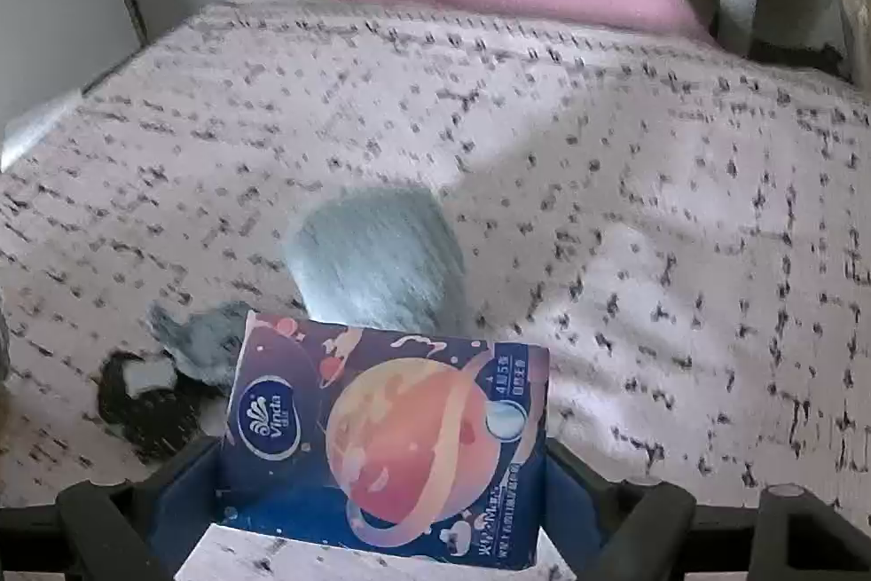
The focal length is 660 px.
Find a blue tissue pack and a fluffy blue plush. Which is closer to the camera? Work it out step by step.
Blue tissue pack: pixel (365, 439), depth ≈ 12.9 cm
Fluffy blue plush: pixel (375, 259), depth ≈ 25.9 cm
Compare the depths: 12.9 < 25.9
Closer to the camera: blue tissue pack
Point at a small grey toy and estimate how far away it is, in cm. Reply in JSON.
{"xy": [203, 342], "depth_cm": 30.9}
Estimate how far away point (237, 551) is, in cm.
24.3
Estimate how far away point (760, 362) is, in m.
0.254
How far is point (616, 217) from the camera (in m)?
0.335
